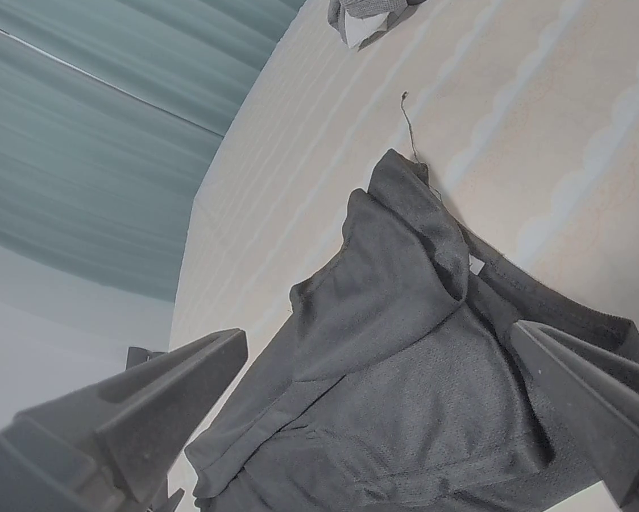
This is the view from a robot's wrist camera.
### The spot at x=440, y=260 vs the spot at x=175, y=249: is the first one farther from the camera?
no

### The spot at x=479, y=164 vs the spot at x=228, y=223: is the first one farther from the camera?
no

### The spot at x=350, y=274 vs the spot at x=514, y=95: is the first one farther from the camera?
yes

